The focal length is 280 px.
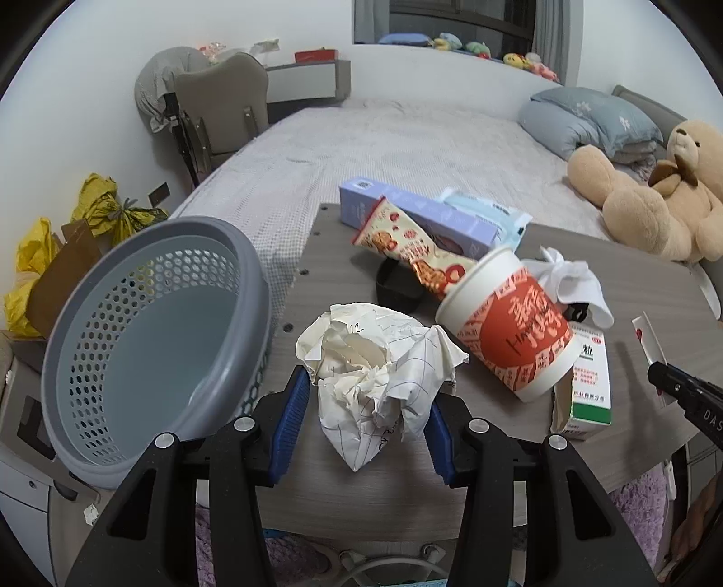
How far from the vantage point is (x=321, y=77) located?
3.167 ft

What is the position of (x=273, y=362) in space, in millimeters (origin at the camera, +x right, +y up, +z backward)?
(-60, -40, -177)

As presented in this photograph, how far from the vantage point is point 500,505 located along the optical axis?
0.045m

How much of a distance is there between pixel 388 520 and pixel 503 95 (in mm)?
1930

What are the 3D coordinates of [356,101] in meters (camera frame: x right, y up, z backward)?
(-0.031, 1.113, -1.246)

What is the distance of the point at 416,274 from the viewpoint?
0.601 feet

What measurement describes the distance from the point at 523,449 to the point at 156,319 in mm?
389

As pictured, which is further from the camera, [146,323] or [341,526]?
[146,323]

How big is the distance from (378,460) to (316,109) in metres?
1.430

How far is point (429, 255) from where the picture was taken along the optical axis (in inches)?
7.62

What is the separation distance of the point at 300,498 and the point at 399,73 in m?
1.821

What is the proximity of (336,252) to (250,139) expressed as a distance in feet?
3.727

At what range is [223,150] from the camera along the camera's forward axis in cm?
105.7

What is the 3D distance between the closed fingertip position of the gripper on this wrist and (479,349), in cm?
7.1

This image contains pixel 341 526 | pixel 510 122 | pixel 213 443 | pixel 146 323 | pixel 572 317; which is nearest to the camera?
pixel 213 443

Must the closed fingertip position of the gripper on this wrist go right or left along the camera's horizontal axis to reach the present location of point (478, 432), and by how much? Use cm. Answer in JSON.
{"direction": "right", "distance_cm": 3.5}

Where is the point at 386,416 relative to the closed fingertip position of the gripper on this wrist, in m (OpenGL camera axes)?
(0.008, -0.004, 0.042)

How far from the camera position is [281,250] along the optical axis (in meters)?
0.420

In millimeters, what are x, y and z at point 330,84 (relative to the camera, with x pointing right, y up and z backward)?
(-148, 1017, -996)

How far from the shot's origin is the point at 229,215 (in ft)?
1.538

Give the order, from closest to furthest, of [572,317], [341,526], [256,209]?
1. [341,526]
2. [572,317]
3. [256,209]

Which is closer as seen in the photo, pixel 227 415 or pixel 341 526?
pixel 341 526

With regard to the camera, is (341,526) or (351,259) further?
(351,259)

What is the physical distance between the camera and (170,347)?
31.9 centimetres

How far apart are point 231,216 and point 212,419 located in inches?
17.40

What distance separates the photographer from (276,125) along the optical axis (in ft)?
3.112

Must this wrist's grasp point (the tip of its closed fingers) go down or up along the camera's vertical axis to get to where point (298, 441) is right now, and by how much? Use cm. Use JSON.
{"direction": "down", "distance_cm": 4.6}
